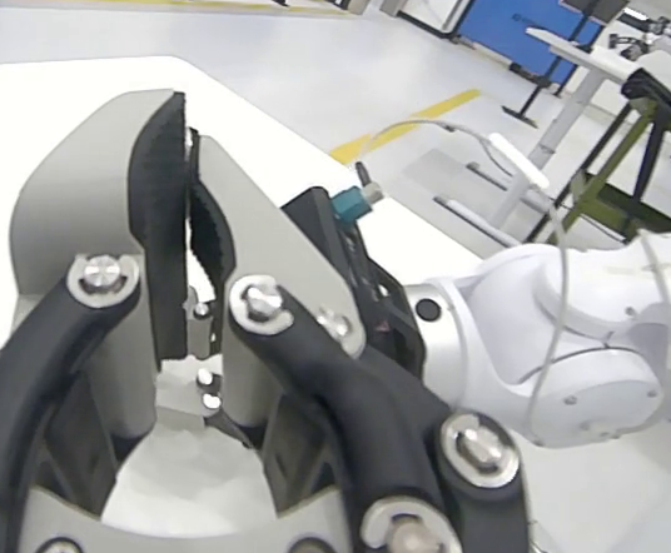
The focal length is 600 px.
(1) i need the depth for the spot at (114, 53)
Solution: 221.8 centimeters
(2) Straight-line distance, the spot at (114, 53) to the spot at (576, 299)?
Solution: 230.0 centimeters
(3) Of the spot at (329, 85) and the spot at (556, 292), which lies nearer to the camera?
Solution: the spot at (556, 292)
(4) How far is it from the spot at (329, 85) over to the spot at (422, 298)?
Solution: 308.6 centimeters
